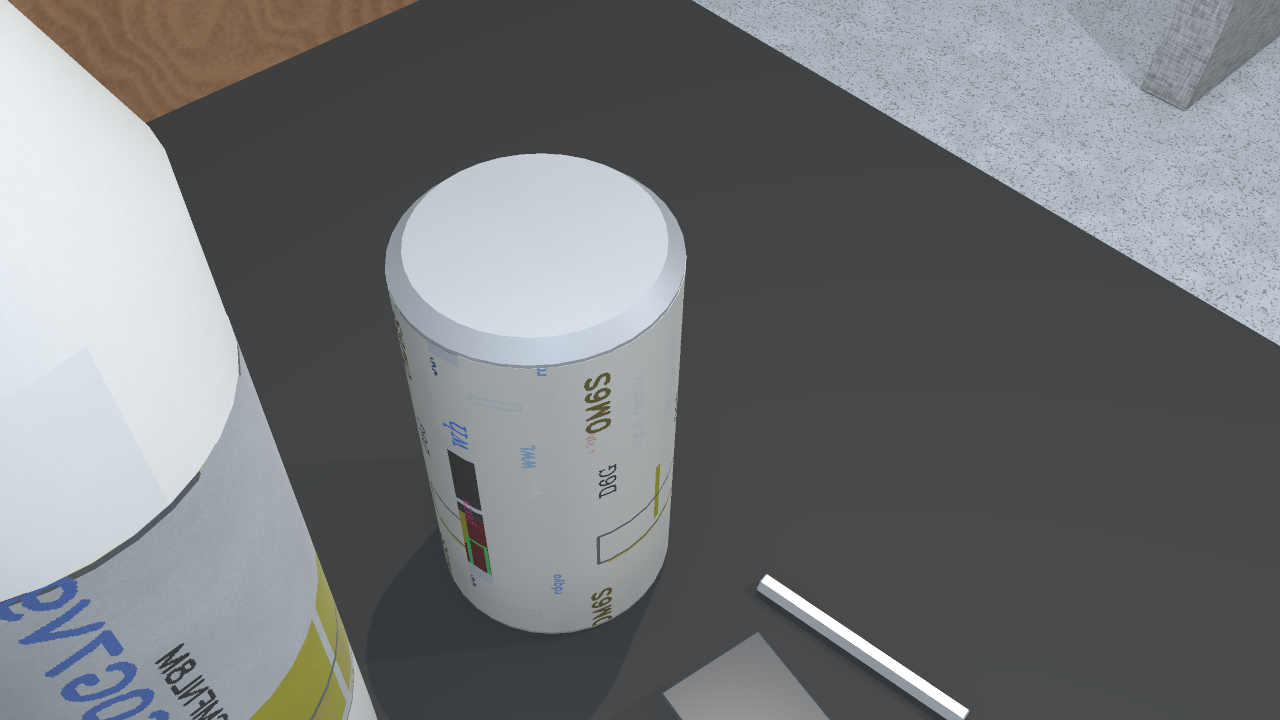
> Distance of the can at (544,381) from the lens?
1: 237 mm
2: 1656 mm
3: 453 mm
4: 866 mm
1
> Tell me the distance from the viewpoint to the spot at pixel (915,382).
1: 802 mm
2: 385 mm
2
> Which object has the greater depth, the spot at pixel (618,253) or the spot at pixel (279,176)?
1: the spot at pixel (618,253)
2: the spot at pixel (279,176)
2
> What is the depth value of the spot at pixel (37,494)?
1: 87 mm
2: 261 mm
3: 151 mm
3
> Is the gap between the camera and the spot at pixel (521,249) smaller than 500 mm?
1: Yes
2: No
1
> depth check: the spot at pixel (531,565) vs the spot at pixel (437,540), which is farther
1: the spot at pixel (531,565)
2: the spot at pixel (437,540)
2
